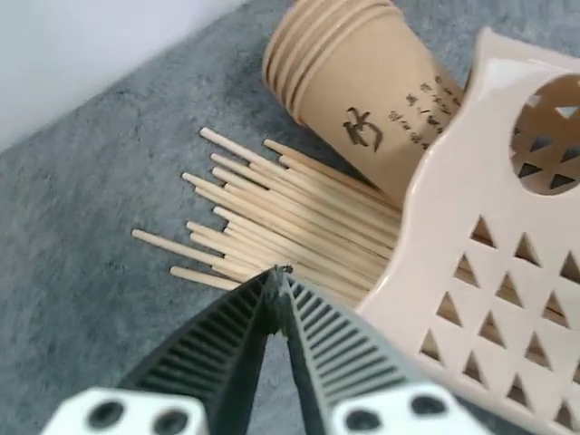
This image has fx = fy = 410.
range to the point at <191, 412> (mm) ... 73
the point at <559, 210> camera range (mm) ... 150
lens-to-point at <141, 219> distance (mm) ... 278
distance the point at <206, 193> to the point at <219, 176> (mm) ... 15
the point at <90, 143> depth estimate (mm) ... 302
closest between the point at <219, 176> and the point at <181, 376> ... point at <181, 376>
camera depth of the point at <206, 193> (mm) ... 269
